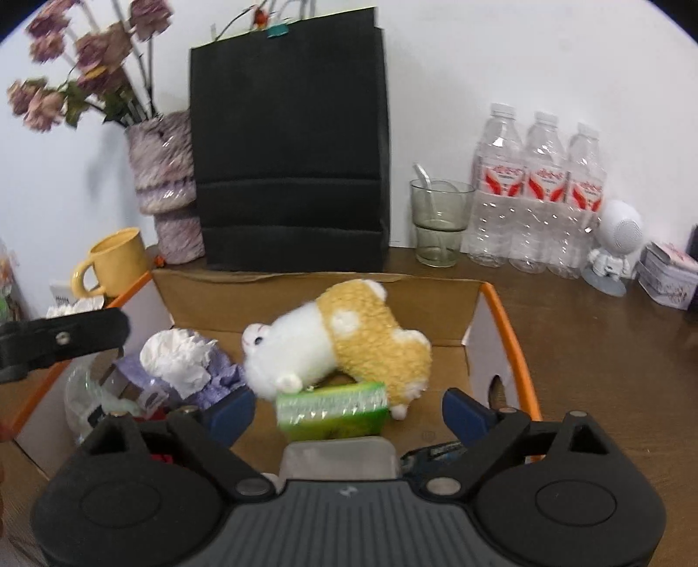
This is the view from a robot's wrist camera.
The range from the camera to pixel [283, 257] is 41.6 centimetres.
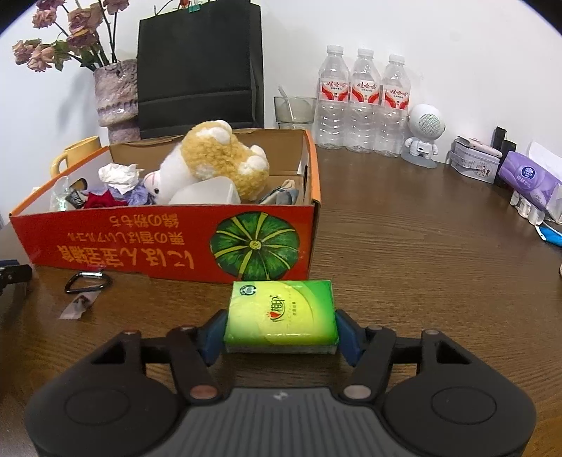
The range from the camera to pixel [98, 259] is 19.2 centimetres.
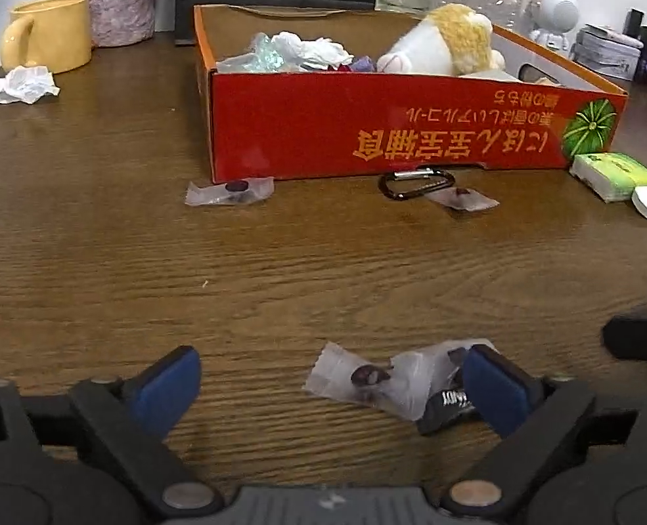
The range from the camera to pixel [628, 3] is 72.9 centimetres.
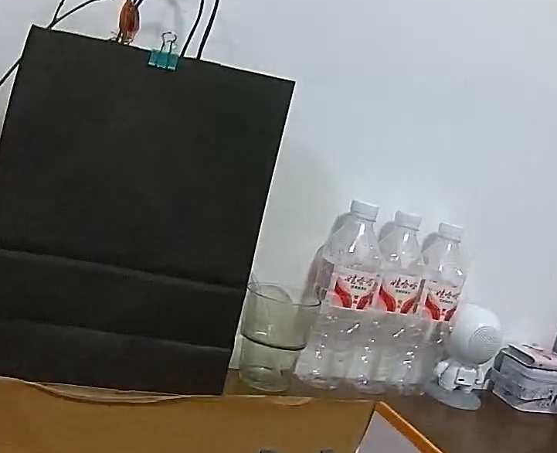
The range from the camera to pixel [83, 407] is 38.5 centimetres.
